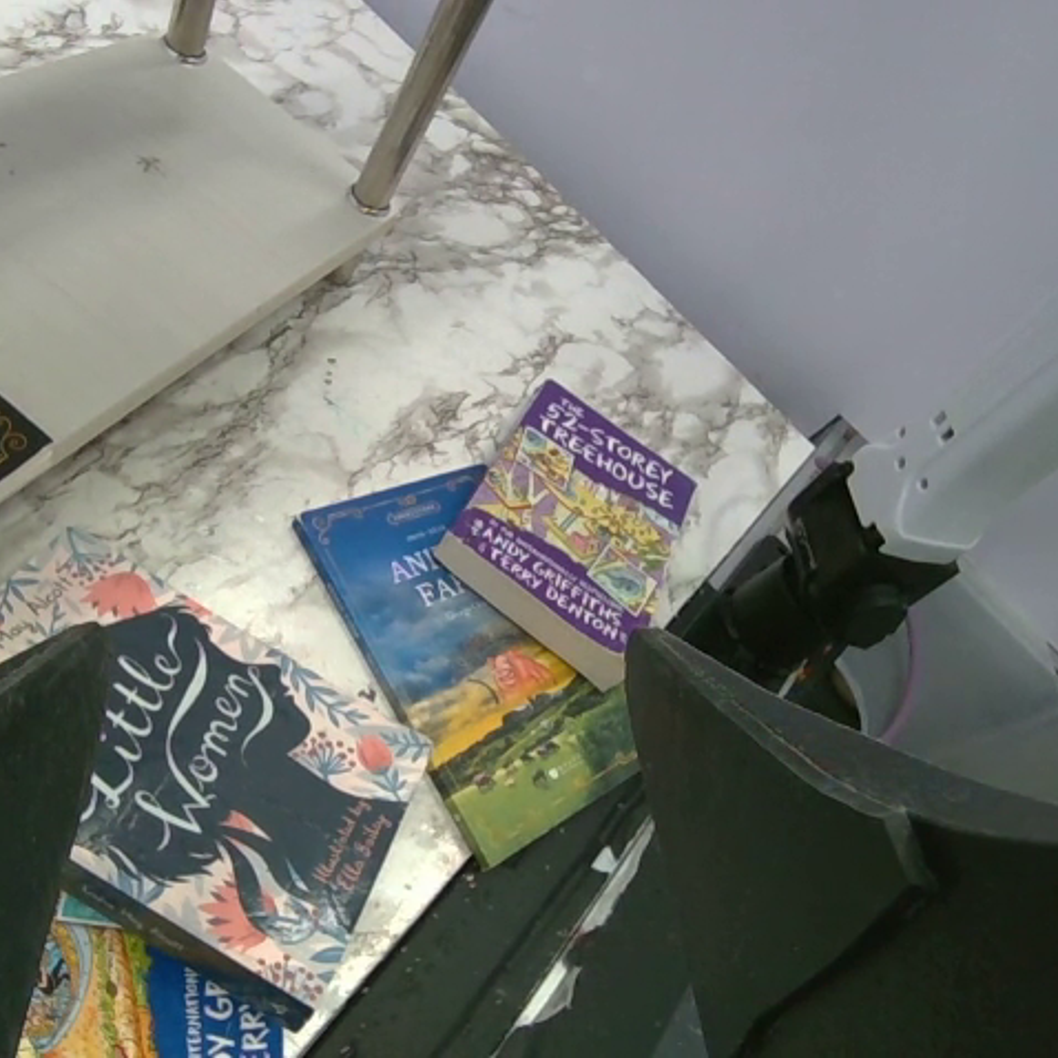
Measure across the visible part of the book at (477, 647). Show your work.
Actual size ≈ 20.7 cm
Endpoints: (391, 490), (570, 816)
Size in pixels = √((570 − 391)² + (816 − 490)²) = 372 px
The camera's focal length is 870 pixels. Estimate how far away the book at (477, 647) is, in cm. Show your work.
Distance from the camera = focal length × actual size ÷ size in pixels = 870 × 20.7 ÷ 372 = 48.4 cm
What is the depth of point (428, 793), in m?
0.437
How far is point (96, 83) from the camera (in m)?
0.512
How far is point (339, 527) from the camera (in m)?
0.488
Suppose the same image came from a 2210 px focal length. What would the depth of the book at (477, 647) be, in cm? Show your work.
Distance from the camera = focal length × actual size ÷ size in pixels = 2210 × 20.7 ÷ 372 = 123.0 cm
